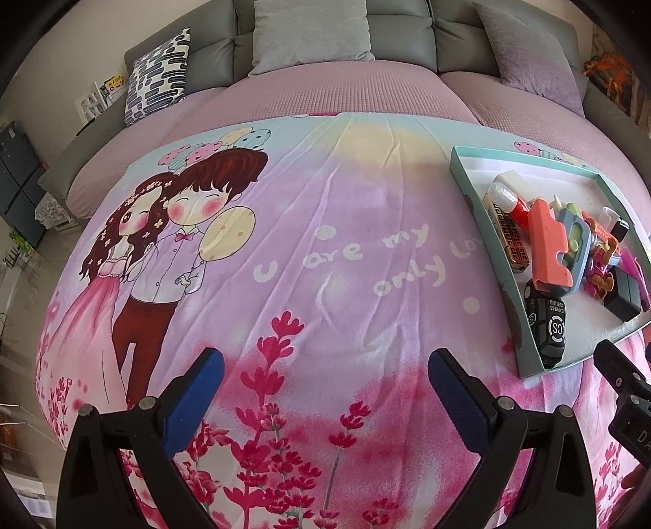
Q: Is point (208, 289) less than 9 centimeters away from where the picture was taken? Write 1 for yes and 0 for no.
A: 0
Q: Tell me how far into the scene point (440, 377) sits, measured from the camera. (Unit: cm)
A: Looks like 9.6 centimeters.
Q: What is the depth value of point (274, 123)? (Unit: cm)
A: 33.3 centimeters, roughly.
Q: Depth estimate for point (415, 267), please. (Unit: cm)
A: It's 18.4 centimeters away.
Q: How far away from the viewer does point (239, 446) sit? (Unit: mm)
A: Depth: 132 millimeters.
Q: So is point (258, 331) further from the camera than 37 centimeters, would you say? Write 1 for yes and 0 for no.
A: 0
